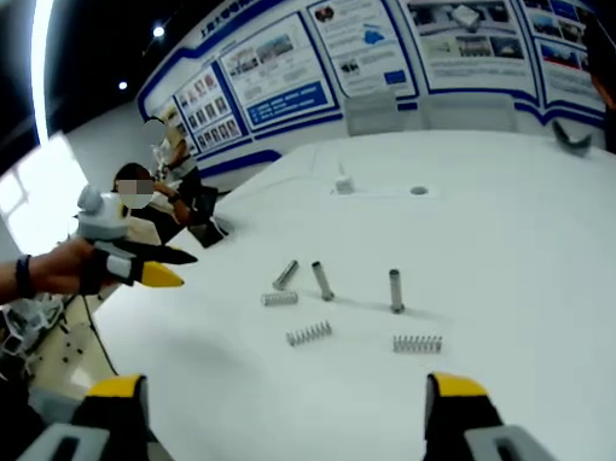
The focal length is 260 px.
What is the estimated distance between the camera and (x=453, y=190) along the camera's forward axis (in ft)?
1.500

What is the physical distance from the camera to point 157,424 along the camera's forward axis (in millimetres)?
202

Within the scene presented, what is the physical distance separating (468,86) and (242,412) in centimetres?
222.8

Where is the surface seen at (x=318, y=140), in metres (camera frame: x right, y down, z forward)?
(0.115, -0.924, 2.488)

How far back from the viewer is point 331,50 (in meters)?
1.799

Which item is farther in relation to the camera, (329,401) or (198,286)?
(198,286)

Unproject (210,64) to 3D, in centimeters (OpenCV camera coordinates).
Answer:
(-109.5, -203.9, 241.0)

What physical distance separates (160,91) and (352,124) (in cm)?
319.1

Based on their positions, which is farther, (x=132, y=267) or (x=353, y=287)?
(x=353, y=287)

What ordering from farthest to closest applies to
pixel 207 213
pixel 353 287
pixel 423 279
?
pixel 207 213, pixel 353 287, pixel 423 279

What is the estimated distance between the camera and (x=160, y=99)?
3181 millimetres

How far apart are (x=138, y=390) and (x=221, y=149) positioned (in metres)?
3.556

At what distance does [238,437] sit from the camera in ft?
0.597

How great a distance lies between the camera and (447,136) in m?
0.782

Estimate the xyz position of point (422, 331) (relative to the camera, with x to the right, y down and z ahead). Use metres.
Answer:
(0.124, 0.103, 0.235)

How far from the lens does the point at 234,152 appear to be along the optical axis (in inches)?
124.86

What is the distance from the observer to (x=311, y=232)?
484mm

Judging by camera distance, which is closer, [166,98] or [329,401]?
[329,401]

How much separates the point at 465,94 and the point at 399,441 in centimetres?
108.8

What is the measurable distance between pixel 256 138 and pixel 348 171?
2437mm

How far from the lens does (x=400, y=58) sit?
1582 mm

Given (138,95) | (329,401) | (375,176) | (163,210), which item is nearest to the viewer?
(329,401)

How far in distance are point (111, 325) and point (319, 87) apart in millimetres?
2356
